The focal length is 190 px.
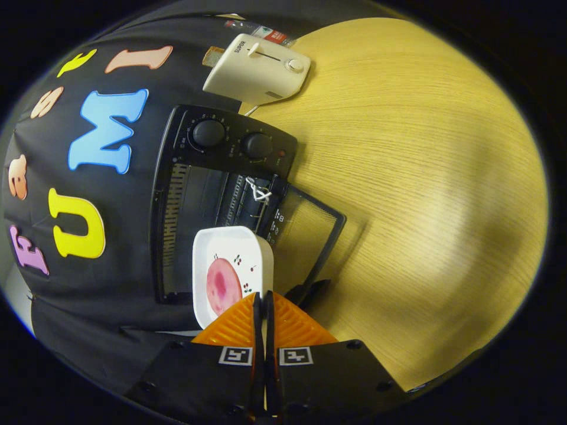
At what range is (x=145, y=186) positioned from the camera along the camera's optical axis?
55.5 centimetres

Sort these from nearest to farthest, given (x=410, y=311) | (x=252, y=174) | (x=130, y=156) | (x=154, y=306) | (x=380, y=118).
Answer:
(x=410, y=311) → (x=380, y=118) → (x=252, y=174) → (x=130, y=156) → (x=154, y=306)

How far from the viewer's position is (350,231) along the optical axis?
0.201m

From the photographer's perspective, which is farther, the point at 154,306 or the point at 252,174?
the point at 154,306

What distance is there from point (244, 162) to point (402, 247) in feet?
0.670

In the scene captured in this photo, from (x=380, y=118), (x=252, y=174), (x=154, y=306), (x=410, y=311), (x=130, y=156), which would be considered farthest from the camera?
(x=154, y=306)

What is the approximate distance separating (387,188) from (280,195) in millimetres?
129

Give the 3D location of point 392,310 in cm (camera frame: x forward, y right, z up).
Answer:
(14.5, 11.0, -10.7)

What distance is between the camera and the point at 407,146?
151mm

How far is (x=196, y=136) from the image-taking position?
177mm

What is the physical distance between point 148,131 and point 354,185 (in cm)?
67.8

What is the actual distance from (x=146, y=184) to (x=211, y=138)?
0.549 m

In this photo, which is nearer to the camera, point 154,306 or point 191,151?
point 191,151

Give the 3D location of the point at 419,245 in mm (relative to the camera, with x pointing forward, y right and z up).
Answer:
(140, 123, -31)

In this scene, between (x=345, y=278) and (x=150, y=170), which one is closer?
(x=345, y=278)

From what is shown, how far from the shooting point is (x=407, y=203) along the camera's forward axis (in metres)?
0.154

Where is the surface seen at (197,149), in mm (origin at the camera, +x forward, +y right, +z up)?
(190, -94, 81)

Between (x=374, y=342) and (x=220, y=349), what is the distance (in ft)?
0.592

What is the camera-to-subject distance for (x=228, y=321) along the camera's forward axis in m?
0.093

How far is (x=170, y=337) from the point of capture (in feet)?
1.948

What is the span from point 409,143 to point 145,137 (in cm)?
72.4

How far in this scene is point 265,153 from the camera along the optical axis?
0.226m

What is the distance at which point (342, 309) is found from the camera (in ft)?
0.626
